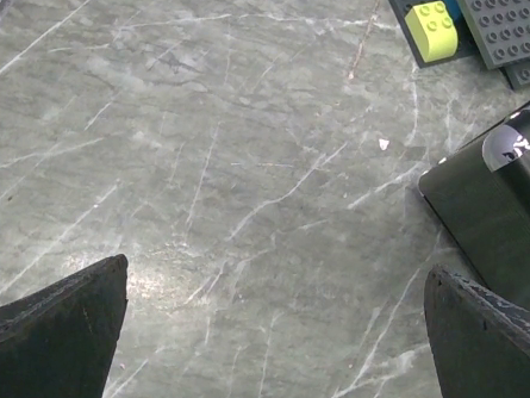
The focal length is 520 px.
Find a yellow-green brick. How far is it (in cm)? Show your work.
Position in the image: (431, 26)
Edges: (421, 5), (445, 58)
Apparent size = sqrt((445 - 421)^2 + (58 - 5)^2) = 58 px
Actual size: about 5.2 cm
Depth = focal length * actual size / apparent size = 520 * 5.2 / 58 = 46.6 cm
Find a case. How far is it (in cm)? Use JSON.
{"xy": [522, 200], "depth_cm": 21.8}
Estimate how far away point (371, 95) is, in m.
0.462
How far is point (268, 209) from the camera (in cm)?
41.4
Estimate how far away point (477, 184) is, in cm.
26.8
